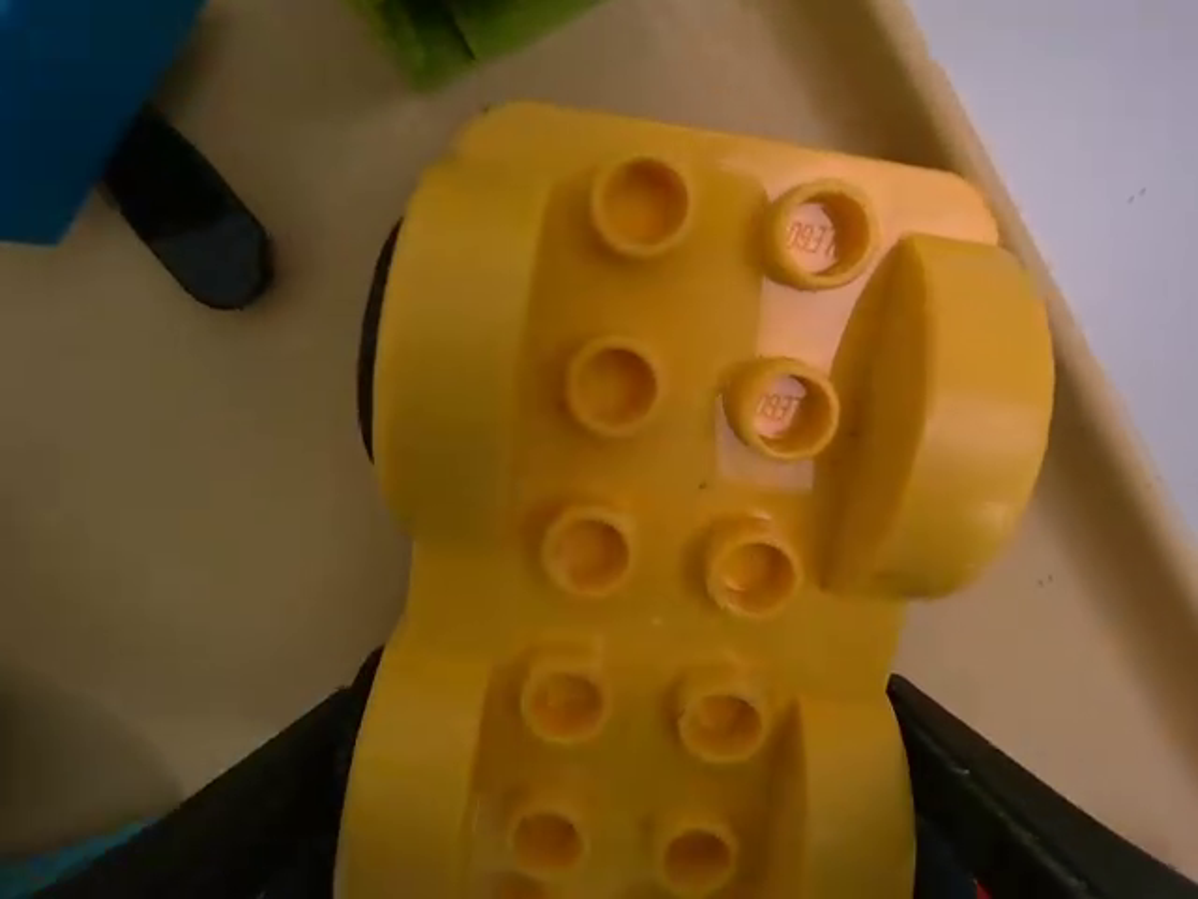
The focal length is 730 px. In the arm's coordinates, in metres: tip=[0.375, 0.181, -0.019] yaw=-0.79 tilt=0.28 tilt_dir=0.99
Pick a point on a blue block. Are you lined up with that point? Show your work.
Blue block: at (77, 103)
Where the gripper would land: (618, 721)
Gap right in the image: about -0.051 m
Gap up in the image: about 0.071 m
Image right, in the arm's axes = (cos(yaw), sin(yaw)) = (cos(-0.79), sin(-0.79)) = (0.704, -0.710)
Image up, in the arm's axes = (-sin(yaw), cos(yaw)) = (0.710, 0.704)
Move = gap right * image right + gap up * image up = -0.051 * (0.704, -0.710) + 0.071 * (0.710, 0.704) = (0.015, 0.086) m
Target = tip + move = (0.375, 0.181) + (0.015, 0.086) = (0.390, 0.267) m
Distance to move = sqrt(0.015^2 + 0.086^2) = 0.087 m
Lined up (within 0.02 m)? 0.087 >= 0.02, so no
